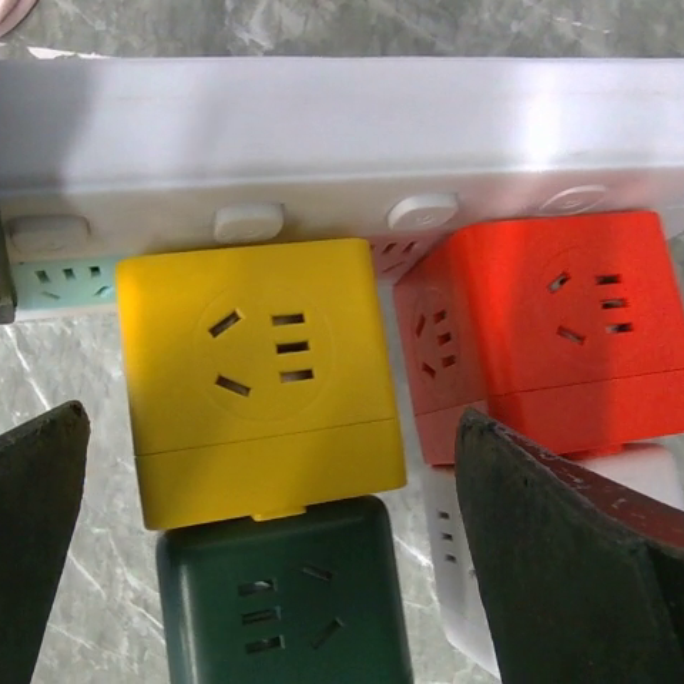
Q: Rejecting the object shown lower in the frame, which of the green cube at <278, 587> or the white power strip at <639, 466> would be chosen?
1: the white power strip
2: the green cube
A: 1: the white power strip
Q: If the photo were cut along a vertical line running between the yellow cube at <258, 369> and the white power strip at <639, 466>, which piece would hold the yellow cube at <258, 369>, the right or left one?
1: left
2: right
A: 1: left
Q: Would pushing the white power strip at <639, 466> to the right, as seen from the camera, move it toward the green cube at <278, 587>?
1: no
2: yes
A: 1: no
